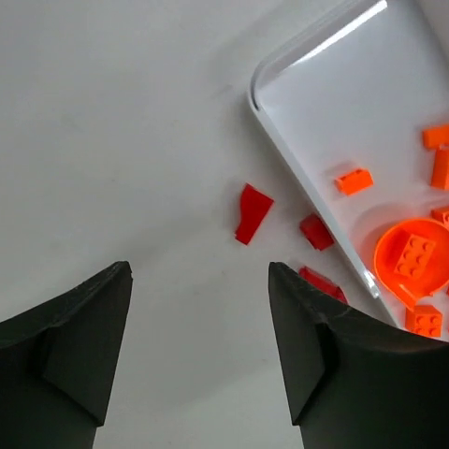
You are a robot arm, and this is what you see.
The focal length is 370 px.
**Scanning the camera image from right to left, does the small orange lego located at [354, 181] show up earlier than the gripper?**
yes

**To centre the white tray located at [344, 98], which direction would be productive to pan, left or right?**
right

